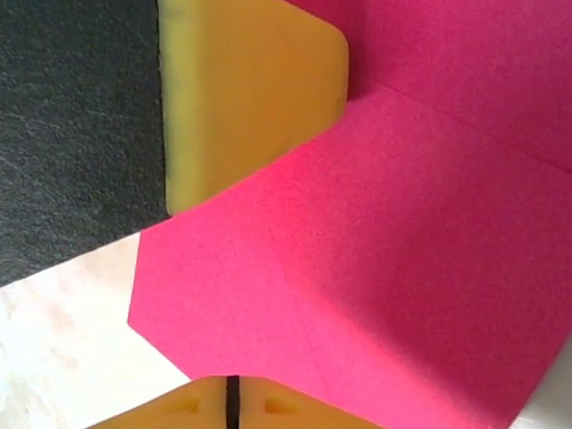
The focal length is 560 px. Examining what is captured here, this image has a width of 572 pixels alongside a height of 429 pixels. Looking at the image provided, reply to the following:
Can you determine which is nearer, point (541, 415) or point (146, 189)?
point (146, 189)

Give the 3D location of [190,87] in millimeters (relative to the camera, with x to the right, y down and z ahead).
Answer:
(-13, -17, 71)

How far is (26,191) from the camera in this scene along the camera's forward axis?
71 millimetres

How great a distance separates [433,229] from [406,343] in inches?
0.95

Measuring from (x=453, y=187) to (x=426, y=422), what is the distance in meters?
0.047

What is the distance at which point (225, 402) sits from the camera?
0.260 feet

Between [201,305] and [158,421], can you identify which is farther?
[201,305]

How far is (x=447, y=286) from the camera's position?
3.95 inches

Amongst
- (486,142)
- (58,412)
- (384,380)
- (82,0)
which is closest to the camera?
(82,0)

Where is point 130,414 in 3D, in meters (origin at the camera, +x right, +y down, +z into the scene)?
(-0.022, 0.028, 0.076)

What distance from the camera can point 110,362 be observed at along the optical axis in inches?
6.88

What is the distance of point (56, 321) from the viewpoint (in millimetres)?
189

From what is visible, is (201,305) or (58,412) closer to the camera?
(201,305)

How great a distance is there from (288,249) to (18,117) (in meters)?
0.065

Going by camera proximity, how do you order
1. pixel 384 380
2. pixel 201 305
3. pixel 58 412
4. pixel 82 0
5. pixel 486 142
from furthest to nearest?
1. pixel 58 412
2. pixel 201 305
3. pixel 384 380
4. pixel 486 142
5. pixel 82 0

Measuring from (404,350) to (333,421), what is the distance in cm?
3.8

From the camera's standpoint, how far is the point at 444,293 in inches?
3.98

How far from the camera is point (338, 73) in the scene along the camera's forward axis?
0.306ft

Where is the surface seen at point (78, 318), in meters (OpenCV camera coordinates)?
(-0.070, 0.035, 0.180)

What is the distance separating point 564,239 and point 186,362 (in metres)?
0.101

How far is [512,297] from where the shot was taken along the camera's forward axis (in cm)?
9.4

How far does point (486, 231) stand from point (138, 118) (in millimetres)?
59

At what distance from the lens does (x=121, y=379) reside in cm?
17.3
